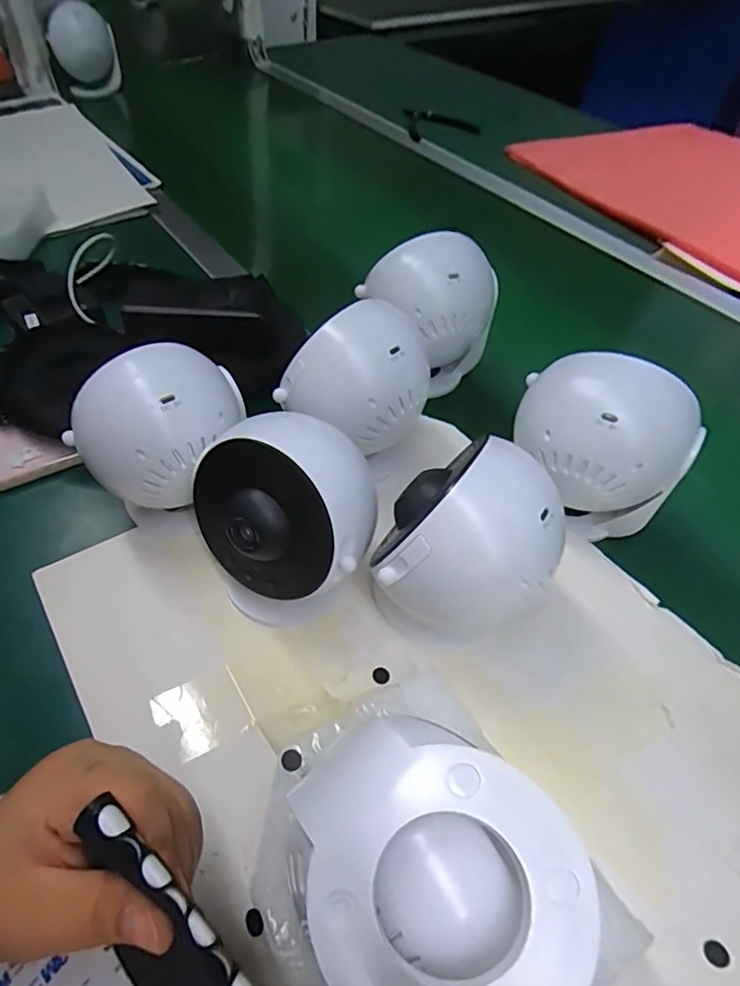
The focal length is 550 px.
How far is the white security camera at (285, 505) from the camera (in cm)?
33.1
